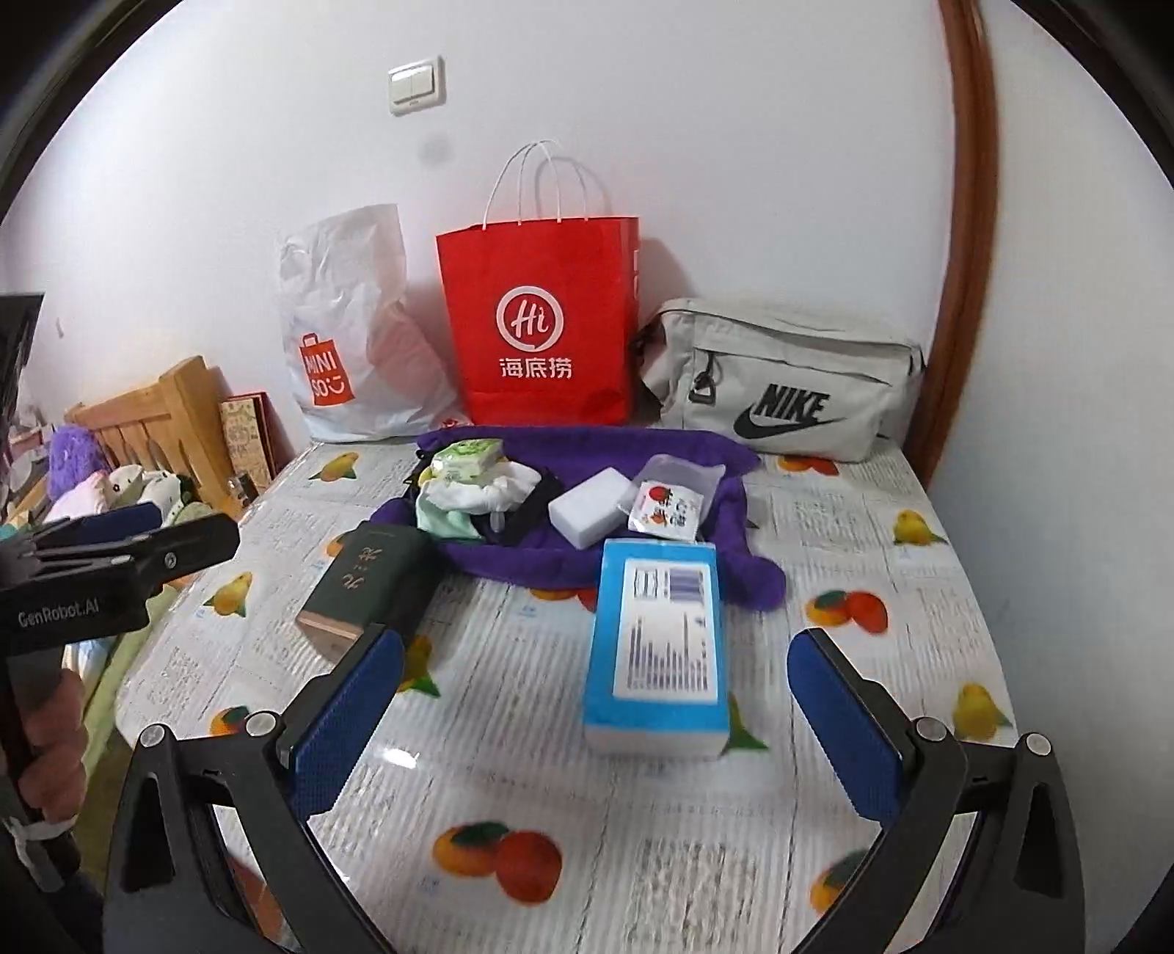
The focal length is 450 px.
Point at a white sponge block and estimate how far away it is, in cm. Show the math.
Location: (585, 514)
Edge pixels: (558, 531), (630, 487)
Apparent size = sqrt((630 - 558)^2 + (531 - 487)^2) = 84 px
Actual size: about 8.0 cm
Distance from the camera = focal length * actual size / apparent size = 450 * 8.0 / 84 = 42.9 cm
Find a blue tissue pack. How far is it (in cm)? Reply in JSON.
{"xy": [654, 697], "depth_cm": 25.2}
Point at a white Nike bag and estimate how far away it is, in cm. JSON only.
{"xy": [776, 379], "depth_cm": 49.1}
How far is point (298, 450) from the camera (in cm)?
85.5
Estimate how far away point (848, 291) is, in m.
0.535
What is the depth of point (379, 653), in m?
0.098
